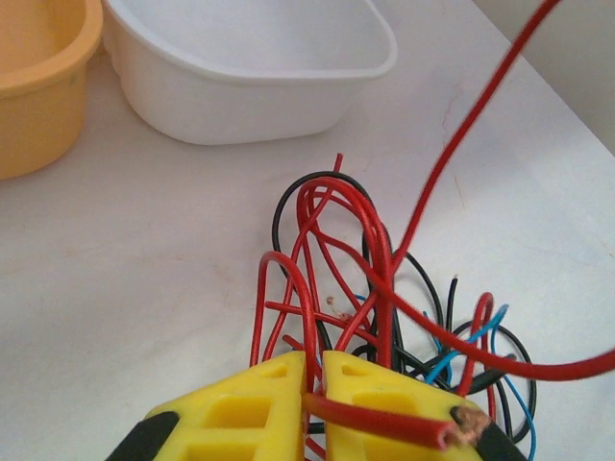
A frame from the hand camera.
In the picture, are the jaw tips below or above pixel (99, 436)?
Above
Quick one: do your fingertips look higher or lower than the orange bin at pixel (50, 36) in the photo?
Lower
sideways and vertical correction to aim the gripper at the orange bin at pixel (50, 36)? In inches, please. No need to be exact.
Left by 6 inches, up by 3 inches
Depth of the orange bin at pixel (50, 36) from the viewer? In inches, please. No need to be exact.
8 inches
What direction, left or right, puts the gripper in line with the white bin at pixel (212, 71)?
Left
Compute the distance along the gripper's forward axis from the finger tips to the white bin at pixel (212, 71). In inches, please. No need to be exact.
4 inches
